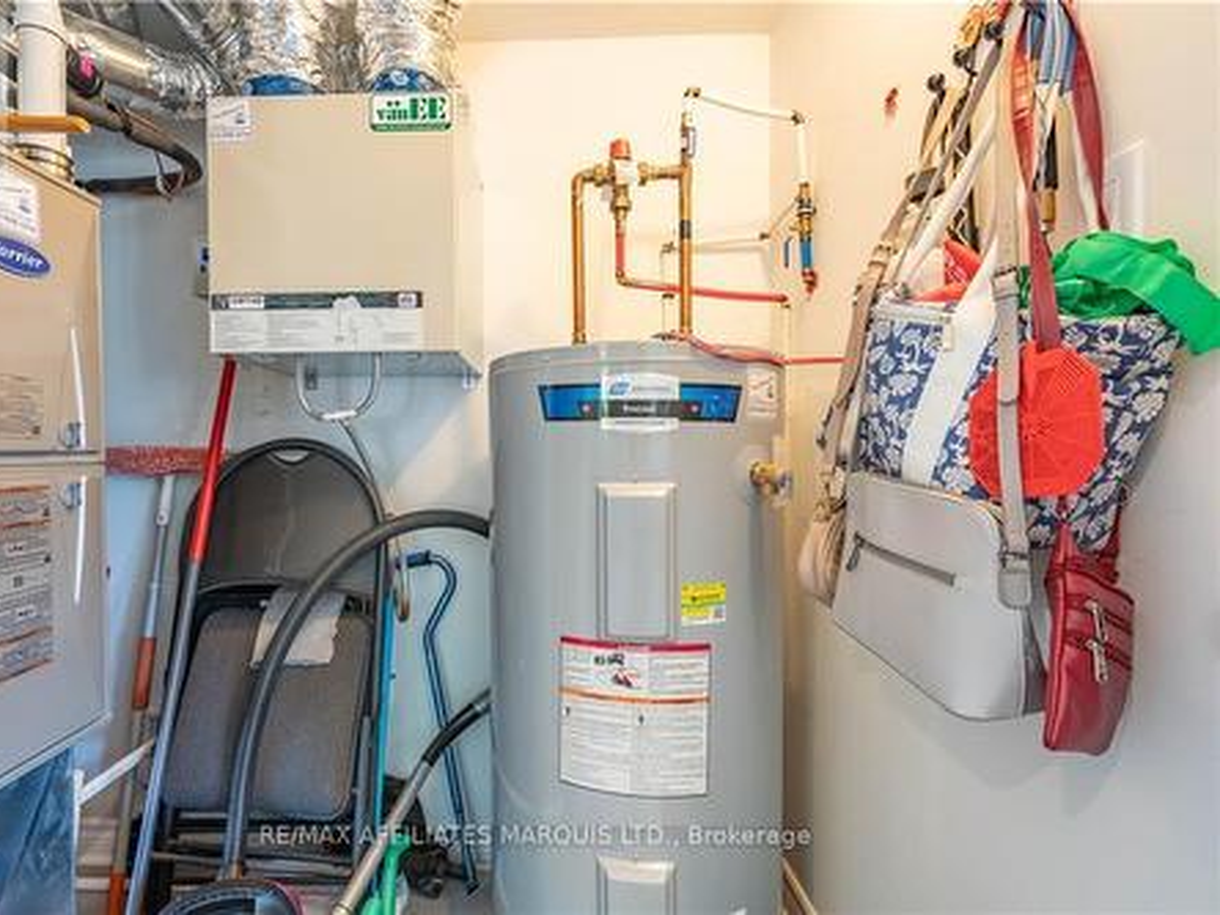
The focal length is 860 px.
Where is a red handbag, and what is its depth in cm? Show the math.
Position in the image: (1086, 644)
Endpoints: (1083, 751), (1122, 504)
Apparent span = sqrt((1122 - 1083)**2 + (751 - 504)**2) = 250 px
Actual span ~ 25.8 cm
Depth = focal length * actual span / apparent span = 860 * 25.8 / 250 = 88.8 cm
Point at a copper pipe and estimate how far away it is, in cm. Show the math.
Position in the image: (685, 229)
Endpoints: (685, 111), (685, 333)
Apparent span = 333 - 111 = 222 px
Actual span ~ 40.4 cm
Depth = focal length * actual span / apparent span = 860 * 40.4 / 222 = 156.5 cm
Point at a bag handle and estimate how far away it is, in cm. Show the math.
Position in the image: (883, 265)
Endpoints: (822, 473), (998, 28)
Apparent span = sqrt((998 - 822)**2 + (473 - 28)**2) = 479 px
Actual span ~ 62.3 cm
Depth = focal length * actual span / apparent span = 860 * 62.3 / 479 = 111.9 cm
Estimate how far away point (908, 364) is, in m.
1.019
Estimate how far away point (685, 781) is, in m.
1.353
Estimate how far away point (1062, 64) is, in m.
0.967
